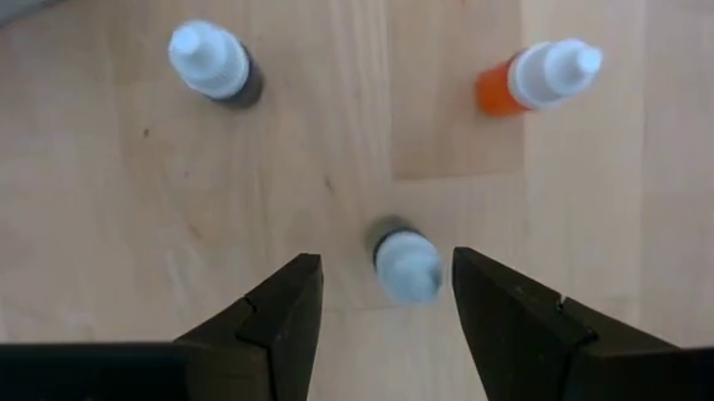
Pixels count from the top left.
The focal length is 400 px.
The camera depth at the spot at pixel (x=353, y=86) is 0.138 m.
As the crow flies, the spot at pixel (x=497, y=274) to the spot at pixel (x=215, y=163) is 0.098 m.
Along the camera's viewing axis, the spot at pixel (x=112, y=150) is 0.133 m out.
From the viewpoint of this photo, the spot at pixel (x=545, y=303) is 0.072 m away.
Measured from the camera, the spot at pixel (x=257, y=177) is 0.138 m away.
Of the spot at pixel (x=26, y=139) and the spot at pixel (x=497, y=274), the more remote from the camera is the spot at pixel (x=26, y=139).
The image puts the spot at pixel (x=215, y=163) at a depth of 0.136 m.
